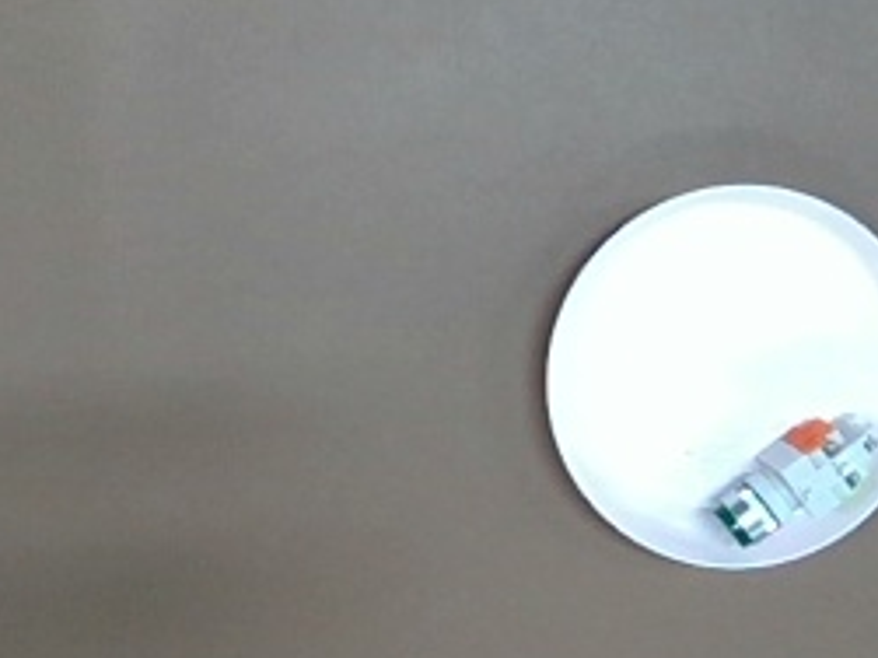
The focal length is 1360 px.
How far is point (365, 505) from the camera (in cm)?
66.8
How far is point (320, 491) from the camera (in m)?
0.667
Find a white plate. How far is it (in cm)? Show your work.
Location: (743, 309)
Edge pixels: (739, 187), (739, 568)
Size in pixels = 568 - 187 = 381 px
True size ≈ 18.2 cm
Depth = focal length × true size / size in pixels = 1360 × 18.2 / 381 = 65.0 cm
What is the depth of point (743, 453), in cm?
65.5
